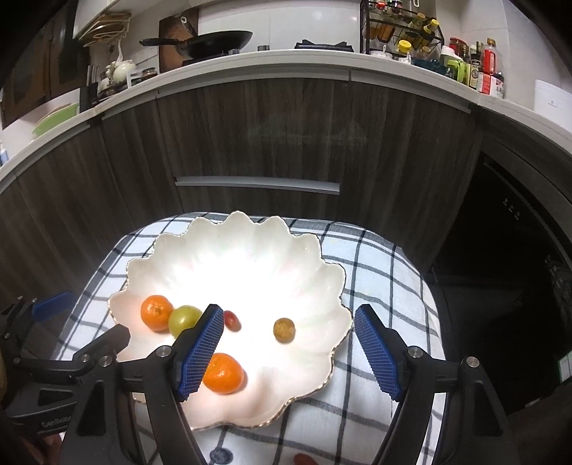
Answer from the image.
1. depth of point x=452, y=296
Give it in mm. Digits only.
551
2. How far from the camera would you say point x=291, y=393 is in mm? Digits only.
163
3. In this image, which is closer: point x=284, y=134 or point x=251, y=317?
point x=251, y=317
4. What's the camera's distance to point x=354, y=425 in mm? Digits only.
163
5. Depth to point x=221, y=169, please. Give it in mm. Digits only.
662
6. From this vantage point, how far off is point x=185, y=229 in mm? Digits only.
401
